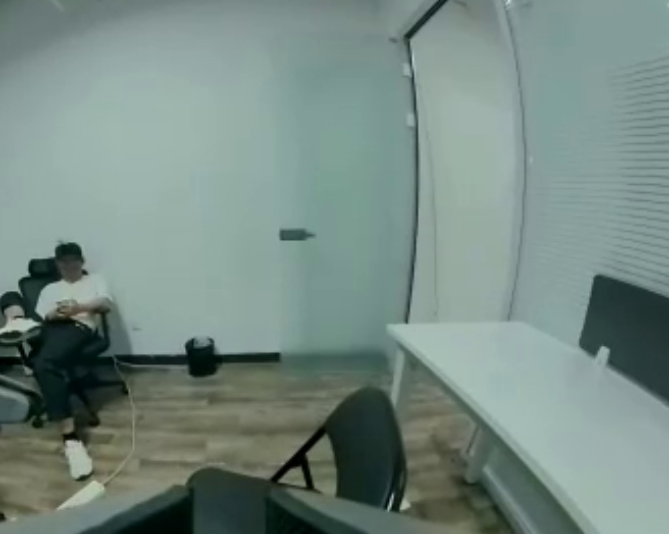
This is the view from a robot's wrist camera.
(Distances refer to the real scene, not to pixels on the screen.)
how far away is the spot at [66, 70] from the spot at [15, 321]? I'd say 1.96m.
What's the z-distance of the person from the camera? About 1.25m from the camera.
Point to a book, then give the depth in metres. I can't see the book here.
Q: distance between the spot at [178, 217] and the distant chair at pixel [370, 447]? Just about 1.98m.
